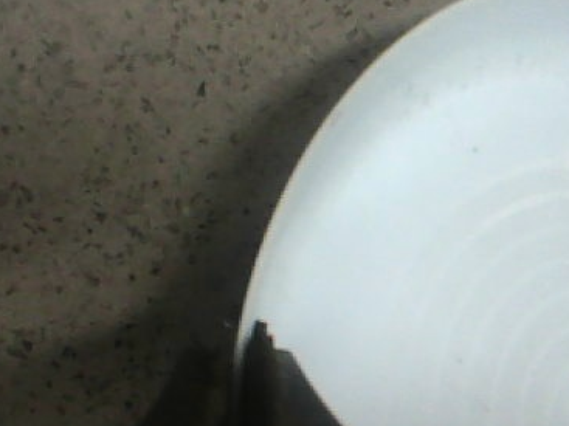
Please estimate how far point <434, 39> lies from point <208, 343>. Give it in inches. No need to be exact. 3 in
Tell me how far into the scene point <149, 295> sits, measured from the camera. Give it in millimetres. 156 mm
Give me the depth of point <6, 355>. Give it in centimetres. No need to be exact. 14 cm
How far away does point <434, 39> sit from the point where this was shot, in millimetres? 167 mm
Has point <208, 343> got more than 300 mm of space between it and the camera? no
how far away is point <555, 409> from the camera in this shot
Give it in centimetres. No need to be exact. 17 cm
